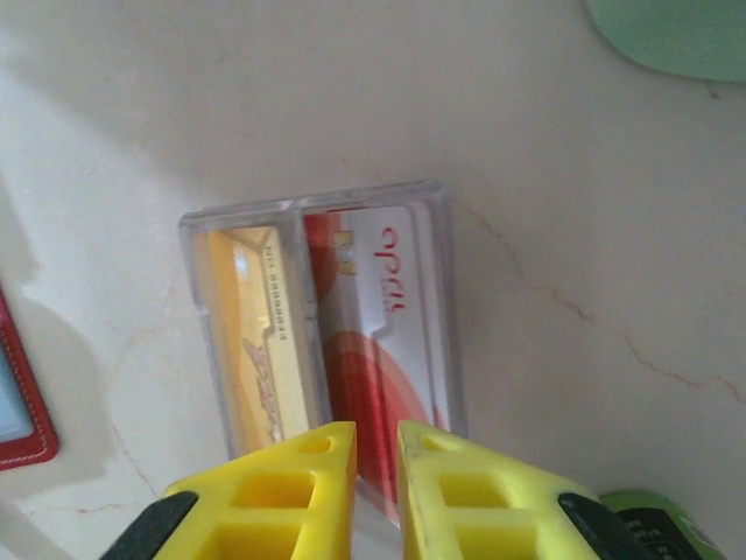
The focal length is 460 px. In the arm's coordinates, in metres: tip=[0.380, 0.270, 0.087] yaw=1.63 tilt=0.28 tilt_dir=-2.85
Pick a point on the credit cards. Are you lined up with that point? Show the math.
Credit cards: pixel (373, 303)
Going straight down, the gripper lands at: (382, 397)
Error right in the image ≈ -0.003 m
Error up in the image ≈ 0.023 m
Image right, in the arm's axes = (cos(yaw), sin(yaw)) = (cos(1.63), sin(1.63)) = (-0.059, 0.998)
Image up, in the arm's axes = (-sin(yaw), cos(yaw)) = (-0.998, -0.059)
Move = error right * image right + error up * image up = -0.003 * (-0.059, 0.998) + 0.023 * (-0.998, -0.059) = (-0.023, -0.004) m
Goal = tip + move = (0.380, 0.270) + (-0.023, -0.004) = (0.357, 0.266) m
Distance to move = sqrt((-0.023)^2 + (-0.004)^2) = 0.023 m
Lined up (within 0.02 m)? 0.023 >= 0.02, so no
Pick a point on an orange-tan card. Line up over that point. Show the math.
Orange-tan card: pixel (251, 350)
Going straight down, the gripper lands at: (382, 397)
Error right in the image ≈ -0.041 m
Error up in the image ≈ 0.003 m
Image right, in the arm's axes = (cos(yaw), sin(yaw)) = (cos(1.63), sin(1.63)) = (-0.059, 0.998)
Image up, in the arm's axes = (-sin(yaw), cos(yaw)) = (-0.998, -0.059)
Move = error right * image right + error up * image up = -0.041 * (-0.059, 0.998) + 0.003 * (-0.998, -0.059) = (-0.001, -0.041) m
Goal = tip + move = (0.380, 0.270) + (-0.001, -0.041) = (0.379, 0.229) m
Distance to move = sqrt((-0.001)^2 + (-0.041)^2) = 0.041 m
Lined up to begin with (within 0.02 m)? 0.041 >= 0.02, so no
